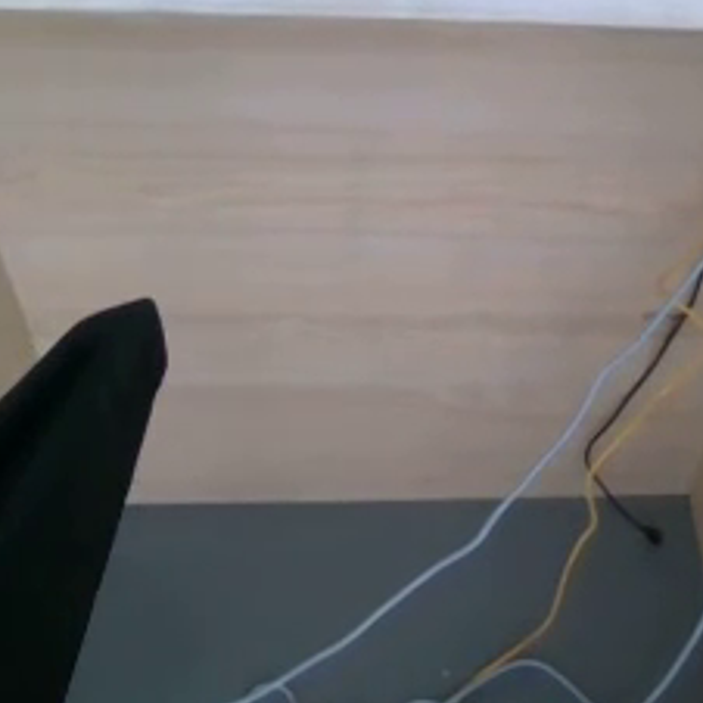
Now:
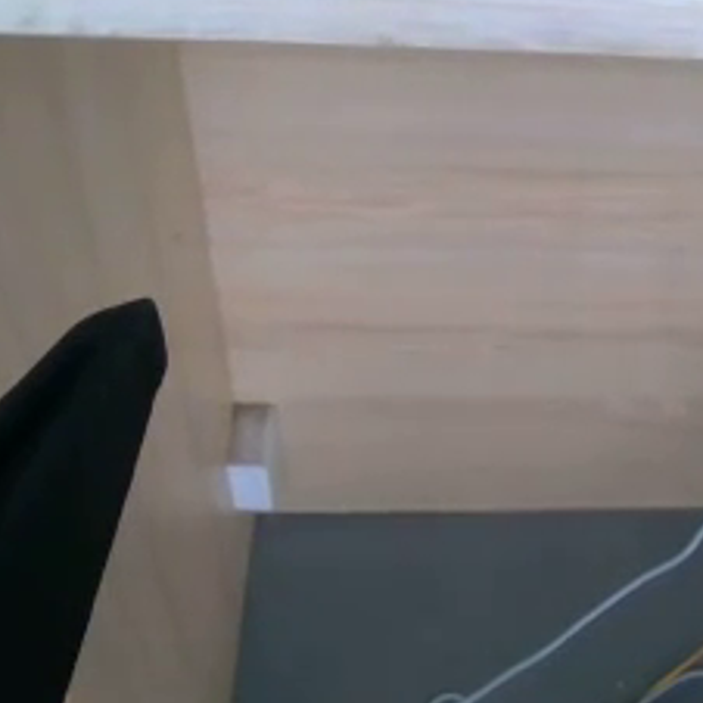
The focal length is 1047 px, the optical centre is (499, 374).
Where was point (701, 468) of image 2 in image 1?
[527, 457]
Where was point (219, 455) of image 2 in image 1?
hidden
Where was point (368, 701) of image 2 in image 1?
[187, 687]
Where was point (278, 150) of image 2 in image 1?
[38, 137]
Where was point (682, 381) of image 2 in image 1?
[498, 368]
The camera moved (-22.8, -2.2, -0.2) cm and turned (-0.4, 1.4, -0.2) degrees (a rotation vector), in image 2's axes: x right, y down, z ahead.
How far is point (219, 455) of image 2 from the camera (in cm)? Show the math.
Match in image 1: hidden, so can't triangulate
Estimated depth ≈ 100.9 cm
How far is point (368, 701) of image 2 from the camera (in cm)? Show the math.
Match in image 1: (187, 687)
Lens distortion: small
Corrected for the turn = (187, 687) rotated by (0.4, -1.4, 0.2) degrees = (159, 680)
Disparity in x = 159 - 368 = -209 px
Pixels from centre = 159 - 499 = -340 px
Depth = (focal length · move right - pixels from centre · move ahead) / disparity = (1047 · (-22.8) - (-340) · (-0.2)) / (-209) = (-23871.6 - 68) / (-209) = -23939.6 / (-209) = 114.5 cm
